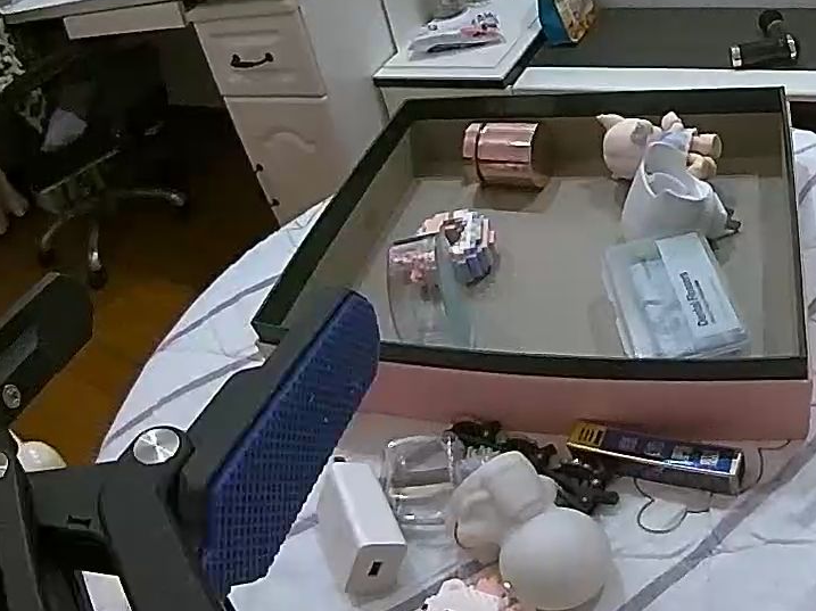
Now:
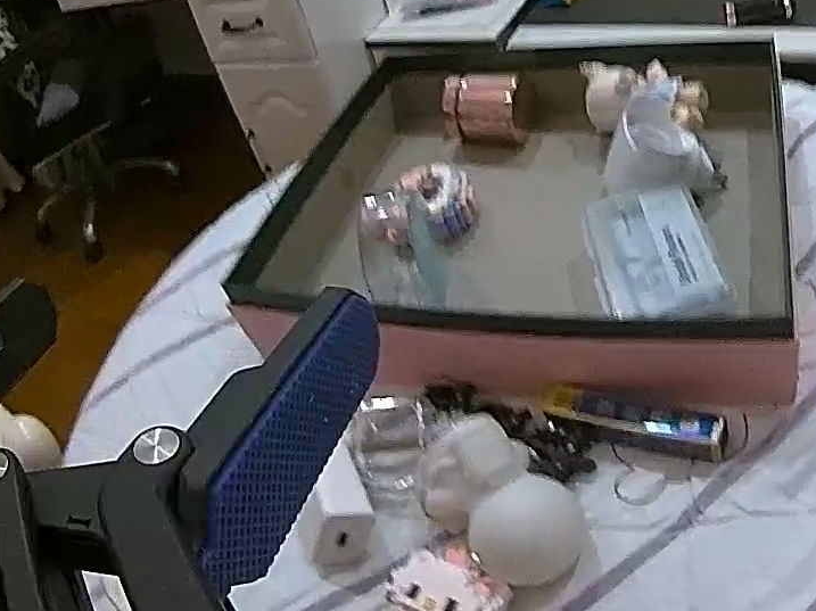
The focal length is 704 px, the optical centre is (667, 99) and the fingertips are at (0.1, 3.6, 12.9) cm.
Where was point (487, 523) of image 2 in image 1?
[517, 553]
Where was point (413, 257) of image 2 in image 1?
[439, 299]
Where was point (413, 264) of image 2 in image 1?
[439, 305]
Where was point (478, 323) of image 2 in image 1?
[503, 363]
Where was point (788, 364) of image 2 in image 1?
[801, 401]
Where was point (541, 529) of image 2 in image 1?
[567, 558]
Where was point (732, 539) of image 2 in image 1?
[749, 566]
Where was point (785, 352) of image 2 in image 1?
[798, 389]
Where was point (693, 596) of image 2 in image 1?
out of view
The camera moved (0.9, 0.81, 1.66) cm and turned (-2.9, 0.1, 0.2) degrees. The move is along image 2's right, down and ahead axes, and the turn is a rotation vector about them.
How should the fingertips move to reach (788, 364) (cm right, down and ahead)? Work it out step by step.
In image 1: (801, 401)
Lens distortion: too large to triangulate
Depth ≈ 27.5 cm
Right of the camera ≈ 5.0 cm
Down from the camera ≈ 11.0 cm
From the fingertips = (right, down, depth) − fingertips = (5.0, 11.0, 27.5) − (0.1, 3.6, 12.9) = (4.9, 7.4, 14.6) cm
Would the fingertips close on that exact spot? no
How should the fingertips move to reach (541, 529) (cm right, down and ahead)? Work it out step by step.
In image 1: (567, 558)
Lens distortion: too large to triangulate
Depth ≈ 21.6 cm
Right of the camera ≈ -4.6 cm
Down from the camera ≈ 15.5 cm
From the fingertips = (right, down, depth) − fingertips = (-4.6, 15.5, 21.6) − (0.1, 3.6, 12.9) = (-4.7, 11.9, 8.7) cm
Would the fingertips close on that exact spot? no
